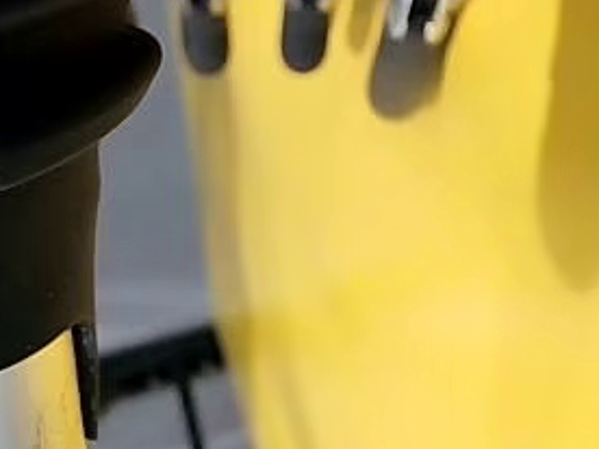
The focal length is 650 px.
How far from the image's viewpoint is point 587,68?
120 mm

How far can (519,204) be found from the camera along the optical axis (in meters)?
0.140

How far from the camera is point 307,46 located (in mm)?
180

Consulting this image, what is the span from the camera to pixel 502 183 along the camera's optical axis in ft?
0.474

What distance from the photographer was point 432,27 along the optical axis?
0.478ft

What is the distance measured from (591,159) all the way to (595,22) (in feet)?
0.078

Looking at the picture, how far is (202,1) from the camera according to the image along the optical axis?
0.158 m

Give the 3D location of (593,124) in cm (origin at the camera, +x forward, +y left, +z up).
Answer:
(12.0, -5.1, 1.8)

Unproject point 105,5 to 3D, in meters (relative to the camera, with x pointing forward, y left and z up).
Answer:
(0.063, 0.020, 0.022)

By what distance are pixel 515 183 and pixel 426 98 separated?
0.034 m

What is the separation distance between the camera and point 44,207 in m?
0.068

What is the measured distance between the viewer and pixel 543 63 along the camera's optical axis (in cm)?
12.9

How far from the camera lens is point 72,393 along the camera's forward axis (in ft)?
0.297

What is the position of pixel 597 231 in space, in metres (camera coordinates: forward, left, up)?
(0.123, -0.051, -0.001)
